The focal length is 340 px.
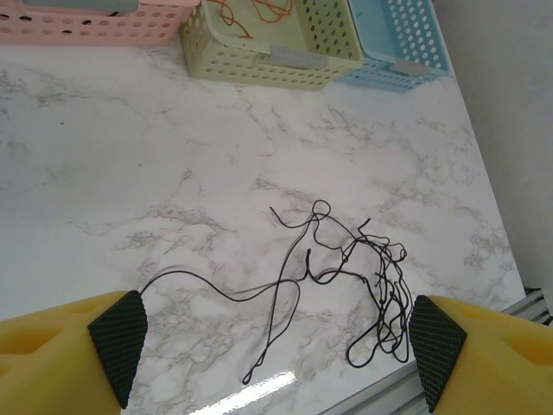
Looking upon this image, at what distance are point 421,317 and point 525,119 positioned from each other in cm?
80.2

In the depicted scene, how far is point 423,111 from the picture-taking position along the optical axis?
625mm

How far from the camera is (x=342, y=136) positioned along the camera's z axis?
0.490 meters

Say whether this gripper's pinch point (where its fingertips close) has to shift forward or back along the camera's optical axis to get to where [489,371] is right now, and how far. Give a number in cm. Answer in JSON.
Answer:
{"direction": "back", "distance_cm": 3.4}

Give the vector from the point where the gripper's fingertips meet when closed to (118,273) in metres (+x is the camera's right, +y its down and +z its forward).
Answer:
(-0.138, 0.029, 0.198)

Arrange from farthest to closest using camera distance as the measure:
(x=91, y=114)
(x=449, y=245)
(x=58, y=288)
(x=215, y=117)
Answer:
(x=449, y=245) > (x=215, y=117) > (x=91, y=114) > (x=58, y=288)

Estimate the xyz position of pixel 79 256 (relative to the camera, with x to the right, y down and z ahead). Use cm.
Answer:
(-16.4, 4.2, 28.0)

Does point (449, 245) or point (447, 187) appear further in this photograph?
point (447, 187)

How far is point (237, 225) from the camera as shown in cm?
36.5

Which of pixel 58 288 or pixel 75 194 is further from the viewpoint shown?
pixel 75 194

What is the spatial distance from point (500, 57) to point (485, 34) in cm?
6.7

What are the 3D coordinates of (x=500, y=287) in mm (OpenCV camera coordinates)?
(417, 149, 615)

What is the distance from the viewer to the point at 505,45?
2.334 feet

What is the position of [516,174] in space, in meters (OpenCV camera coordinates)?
(0.517, -0.070, 0.715)

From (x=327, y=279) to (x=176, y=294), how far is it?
18.4cm

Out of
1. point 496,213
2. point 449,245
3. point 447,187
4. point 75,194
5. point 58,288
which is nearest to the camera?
point 58,288

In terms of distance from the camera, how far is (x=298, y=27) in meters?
0.491

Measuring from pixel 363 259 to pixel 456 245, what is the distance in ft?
0.752

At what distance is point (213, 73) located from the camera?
1.224ft

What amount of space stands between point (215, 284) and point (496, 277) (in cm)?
54.8

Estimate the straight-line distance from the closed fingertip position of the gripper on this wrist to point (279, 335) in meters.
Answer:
0.285

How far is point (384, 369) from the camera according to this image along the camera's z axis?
16.67 inches

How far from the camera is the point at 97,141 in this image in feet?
1.020

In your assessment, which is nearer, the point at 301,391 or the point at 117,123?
the point at 117,123

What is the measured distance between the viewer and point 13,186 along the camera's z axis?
269 mm

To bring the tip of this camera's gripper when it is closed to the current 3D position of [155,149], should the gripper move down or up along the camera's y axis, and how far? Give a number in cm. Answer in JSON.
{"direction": "up", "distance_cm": 8.8}

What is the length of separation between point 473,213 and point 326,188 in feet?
1.181
